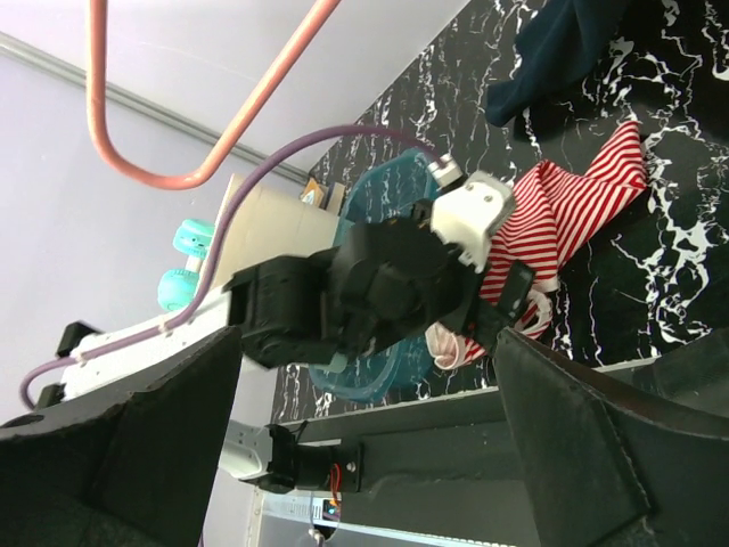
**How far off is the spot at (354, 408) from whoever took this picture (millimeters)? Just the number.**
725

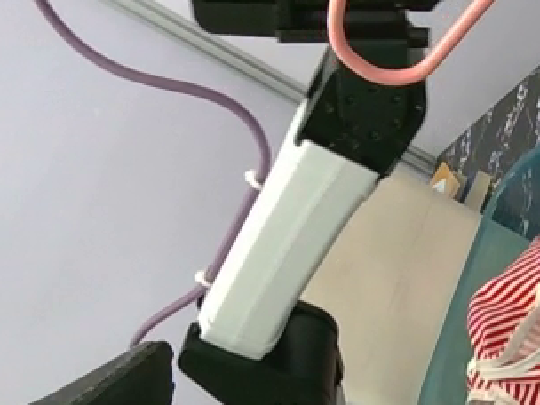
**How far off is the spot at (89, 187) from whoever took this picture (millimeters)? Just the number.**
1122

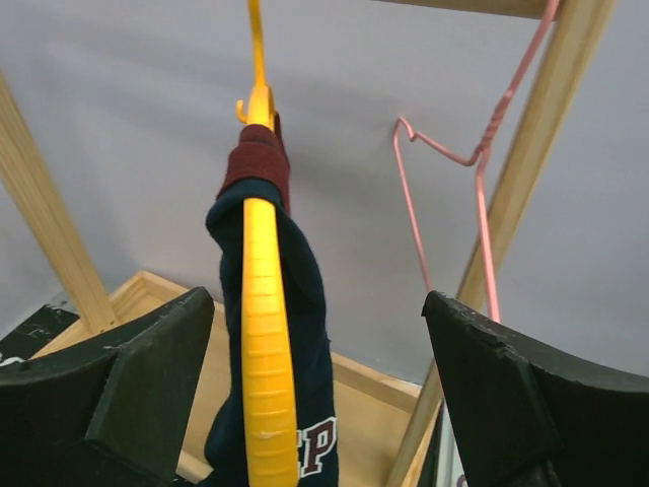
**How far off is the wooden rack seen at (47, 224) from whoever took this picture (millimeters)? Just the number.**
513

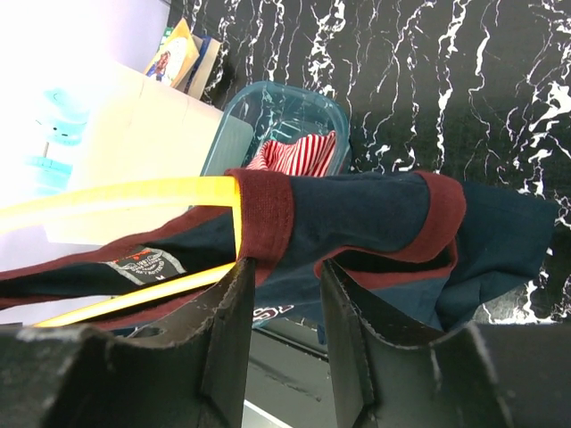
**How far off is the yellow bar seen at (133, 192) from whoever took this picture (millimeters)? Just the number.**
113

